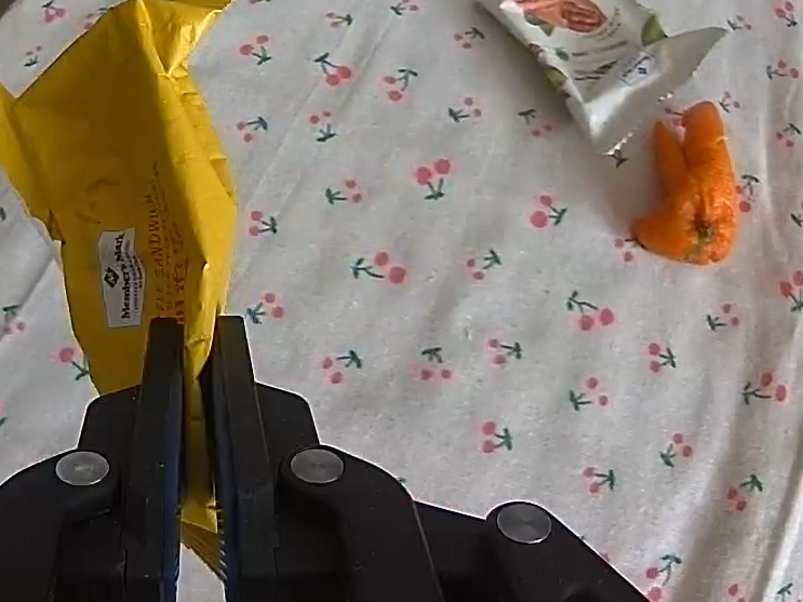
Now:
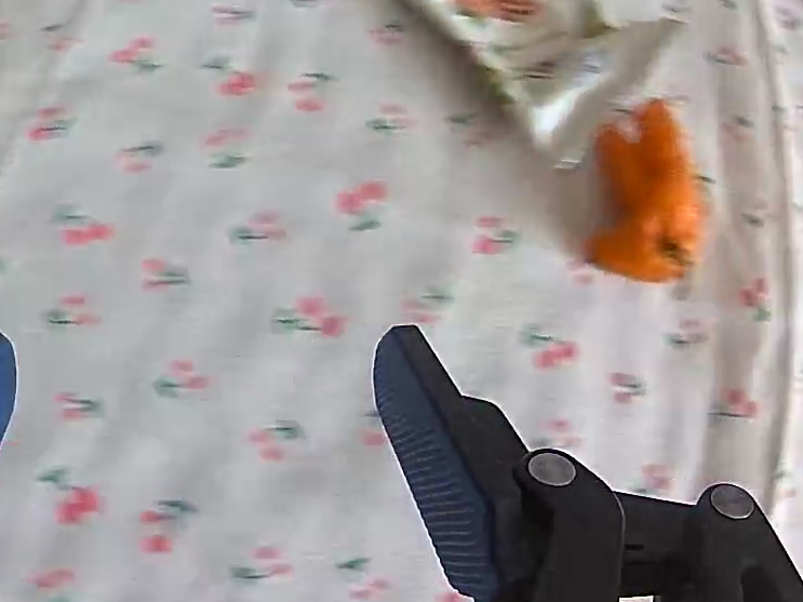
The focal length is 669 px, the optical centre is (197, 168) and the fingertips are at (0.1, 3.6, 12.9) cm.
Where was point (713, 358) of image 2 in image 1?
[748, 341]
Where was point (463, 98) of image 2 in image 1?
[531, 95]
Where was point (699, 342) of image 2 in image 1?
[734, 325]
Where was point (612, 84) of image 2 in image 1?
[659, 84]
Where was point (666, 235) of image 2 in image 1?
[699, 218]
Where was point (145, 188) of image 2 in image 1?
[252, 154]
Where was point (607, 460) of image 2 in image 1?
[635, 423]
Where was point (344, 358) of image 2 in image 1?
[405, 303]
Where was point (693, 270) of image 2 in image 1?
[732, 258]
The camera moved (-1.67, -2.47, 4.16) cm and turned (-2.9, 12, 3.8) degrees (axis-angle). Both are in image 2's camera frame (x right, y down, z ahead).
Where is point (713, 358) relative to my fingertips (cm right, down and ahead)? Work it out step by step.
Match in image 1: (748, 341)
Lens distortion: too large to triangulate
Depth ≈ 17.1 cm
Right of the camera ≈ 17.7 cm
Down from the camera ≈ 6.5 cm
From the fingertips = (right, down, depth) − fingertips = (17.7, 6.5, 17.1) − (0.1, 3.6, 12.9) = (17.6, 2.9, 4.2) cm
Between the fingers? no
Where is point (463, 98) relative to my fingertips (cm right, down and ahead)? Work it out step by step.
Match in image 1: (531, 95)
Lens distortion: too large to triangulate
Depth ≈ 22.5 cm
Right of the camera ≈ 9.5 cm
Down from the camera ≈ -2.5 cm
From the fingertips = (right, down, depth) − fingertips = (9.5, -2.5, 22.5) − (0.1, 3.6, 12.9) = (9.4, -6.1, 9.6) cm
Between the fingers? no
